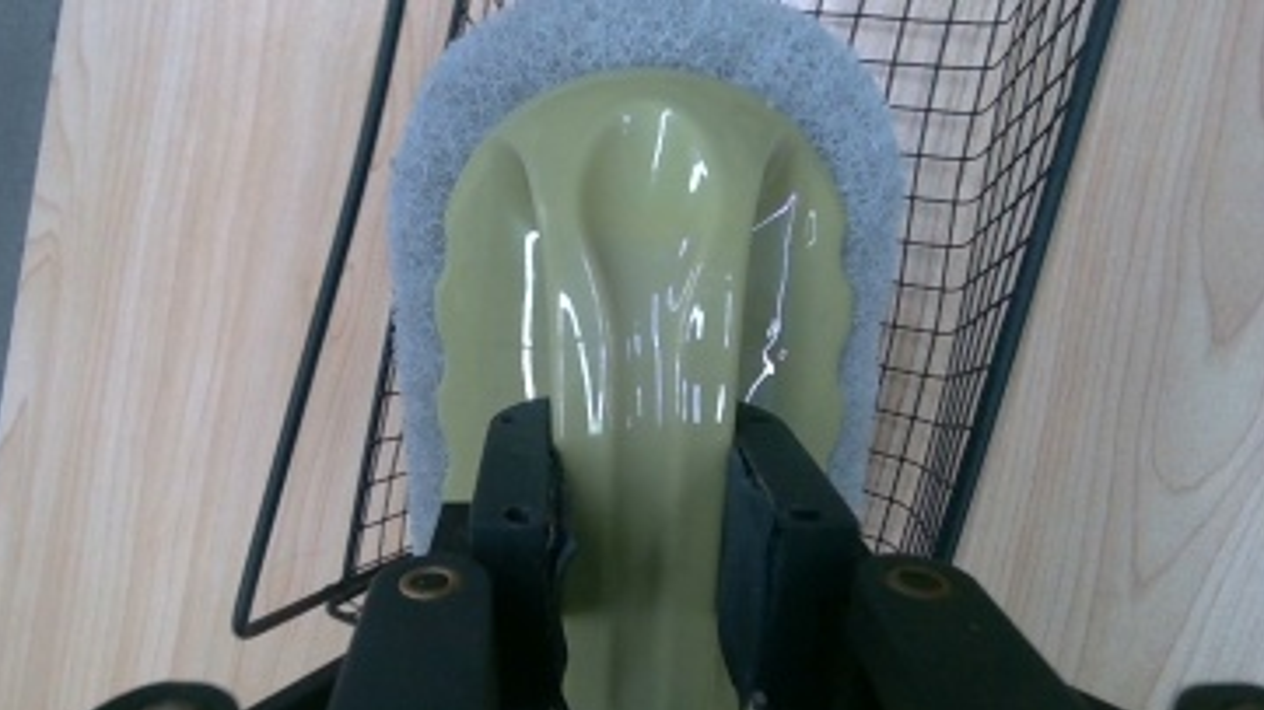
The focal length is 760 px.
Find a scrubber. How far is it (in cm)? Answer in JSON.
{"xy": [649, 183], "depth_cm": 9.0}
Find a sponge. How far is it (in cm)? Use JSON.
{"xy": [747, 43], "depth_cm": 10.5}
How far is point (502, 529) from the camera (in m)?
0.076
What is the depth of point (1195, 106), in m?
0.206
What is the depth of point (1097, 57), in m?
0.144
